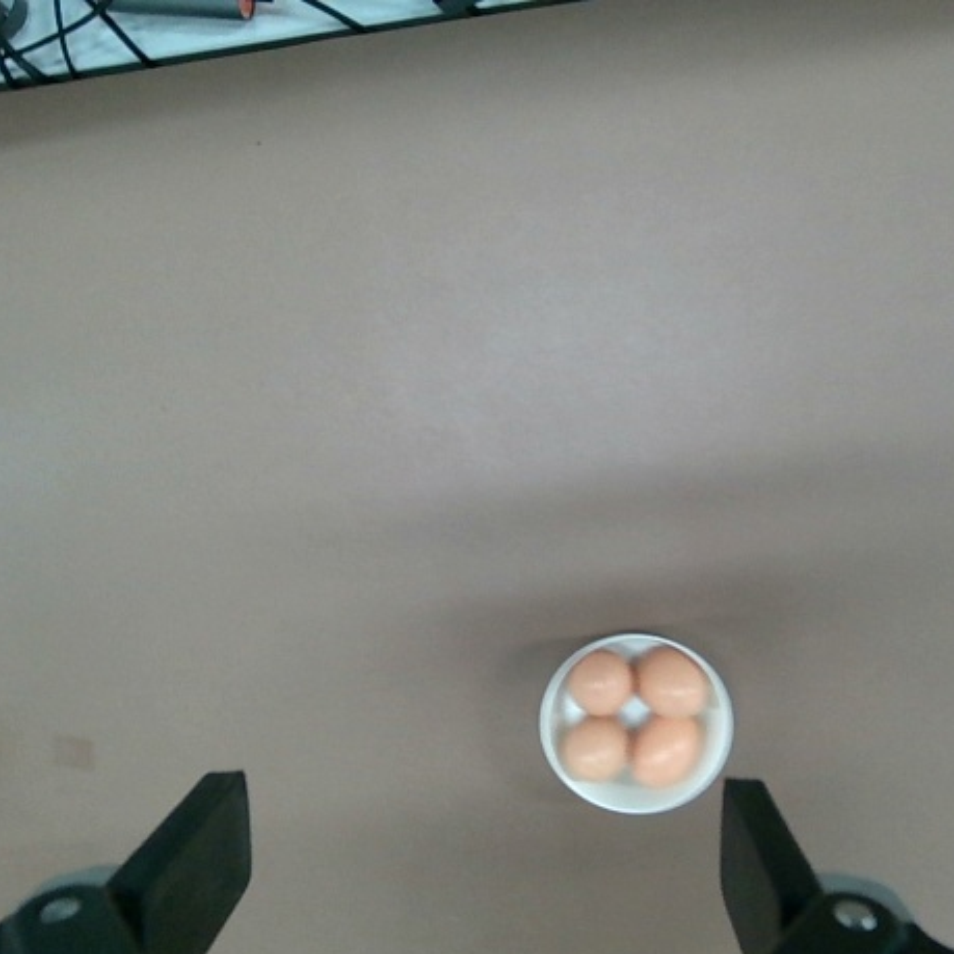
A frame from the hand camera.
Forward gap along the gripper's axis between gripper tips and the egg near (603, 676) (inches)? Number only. 13.3
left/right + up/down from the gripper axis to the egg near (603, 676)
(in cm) 5.1 right; 9.1 down
